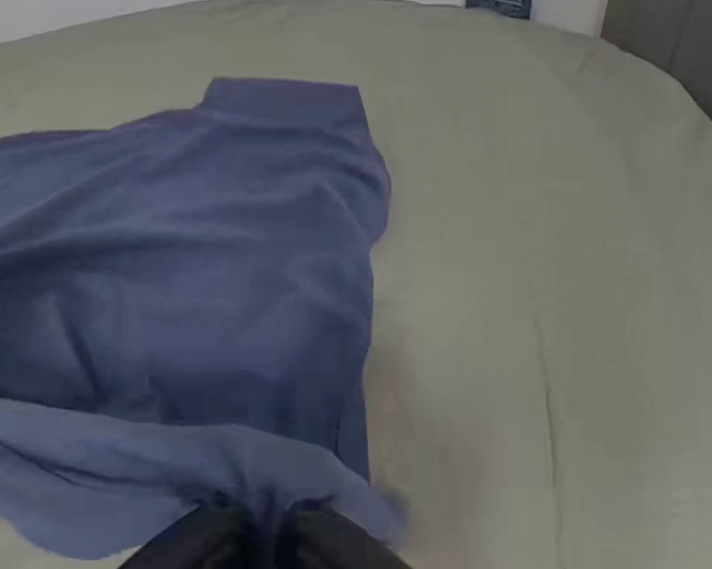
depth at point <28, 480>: 0.143 meters
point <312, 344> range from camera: 0.238 meters
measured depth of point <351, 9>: 0.720 meters
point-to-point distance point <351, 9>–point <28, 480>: 0.881 meters
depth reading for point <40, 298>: 0.229 meters
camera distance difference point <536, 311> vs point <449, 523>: 0.086 meters
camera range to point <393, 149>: 0.377 meters
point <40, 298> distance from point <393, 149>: 0.321 meters
